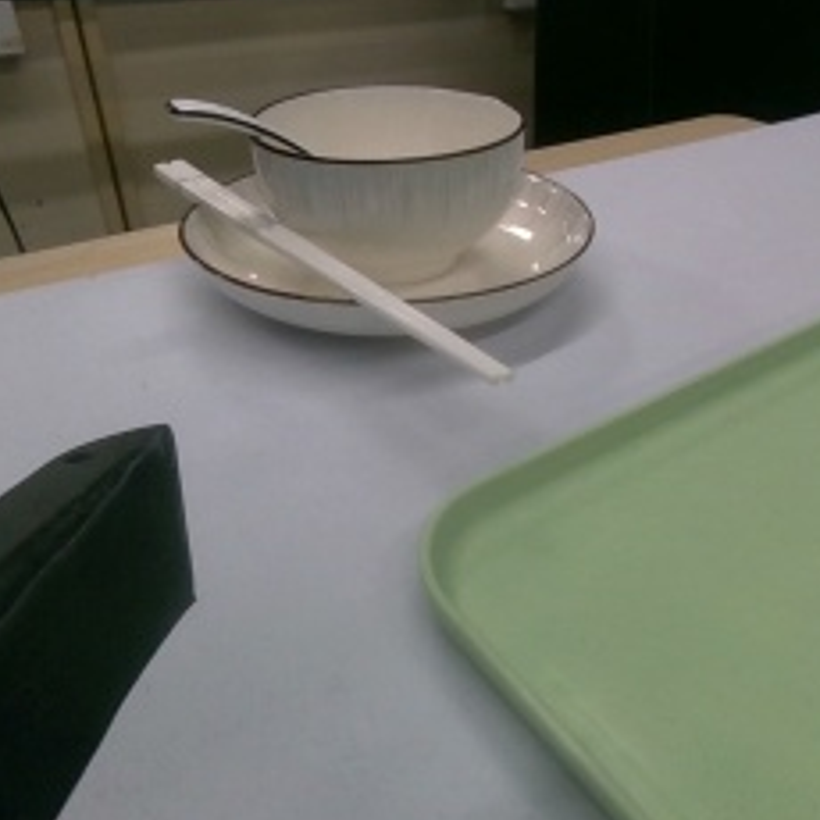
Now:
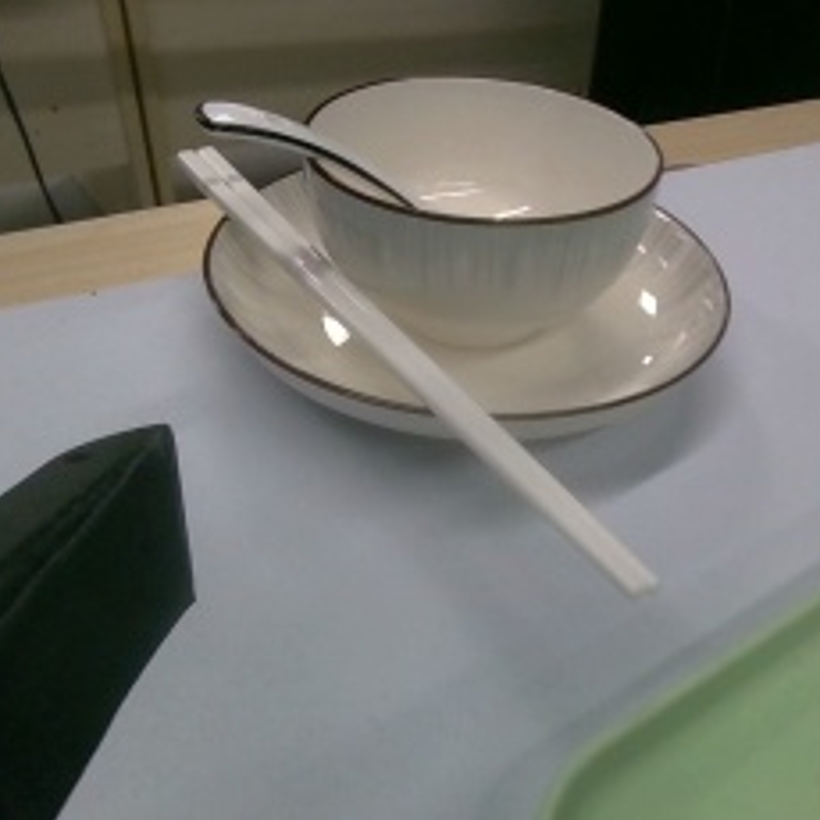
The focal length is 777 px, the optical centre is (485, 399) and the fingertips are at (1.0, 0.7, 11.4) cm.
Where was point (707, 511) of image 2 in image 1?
[583, 372]
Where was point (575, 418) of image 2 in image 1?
[470, 302]
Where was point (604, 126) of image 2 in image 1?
[483, 108]
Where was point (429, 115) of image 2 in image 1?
[352, 114]
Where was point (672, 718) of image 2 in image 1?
[533, 472]
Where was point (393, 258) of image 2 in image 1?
[320, 204]
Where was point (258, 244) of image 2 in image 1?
[220, 217]
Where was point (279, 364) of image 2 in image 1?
[238, 283]
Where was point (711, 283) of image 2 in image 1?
[575, 215]
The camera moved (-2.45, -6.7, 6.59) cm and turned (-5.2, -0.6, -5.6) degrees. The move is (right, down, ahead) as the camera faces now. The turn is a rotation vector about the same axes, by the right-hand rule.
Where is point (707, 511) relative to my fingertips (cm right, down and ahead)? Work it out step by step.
Same point in image 1: (583, 372)
Lens distortion: small
Without the rotation = (583, 372) rotated by (5.2, 0.6, 5.6) degrees = (598, 311)
Parallax in y = 311 - 511 = -200 px
Pixels from centre = 311 - 399 = -88 px
Depth = (focal length * move down - pixels from centre * move ahead) / parallax = (777 * (-6.7) - (-88) * 6.59) / (-200) = (-5205.9 - (-579.92)) / (-200) = -4625.98 / (-200) = 23.1 cm
Right of the camera = (x - centre x) * depth / focal length = (707 - 485) * 23.1 / 777 = 6.6 cm
Down from the camera = (y - centre y) * depth / focal length = (511 - 399) * 23.1 / 777 = 3.3 cm
Offset = (right, down, depth) - fingertips = (6.6, 3.3, 23.1) - (1.0, 0.7, 11.4) = (5.6, 2.6, 11.7) cm
Between the fingers? no
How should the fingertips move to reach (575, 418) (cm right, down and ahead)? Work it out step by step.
Same point in image 1: (470, 302)
Lens distortion: small
Without the rotation = (470, 302) rotated by (5.2, 0.6, 5.6) degrees = (491, 229)
Parallax in y = 229 - 418 = -189 px
Pixels from centre = 229 - 399 = -170 px
Depth = (focal length * move down - pixels from centre * move ahead) / parallax = (777 * (-6.7) - (-170) * 6.59) / (-189) = (-5205.9 - (-1120.3)) / (-189) = -4085.6 / (-189) = 21.6 cm
Right of the camera = (x - centre x) * depth / focal length = (575 - 485) * 21.6 / 777 = 2.5 cm
Down from the camera = (y - centre y) * depth / focal length = (418 - 399) * 21.6 / 777 = 0.5 cm
Offset = (right, down, depth) - fingertips = (2.5, 0.5, 21.6) - (1.0, 0.7, 11.4) = (1.5, -0.2, 10.2) cm
Between the fingers? no
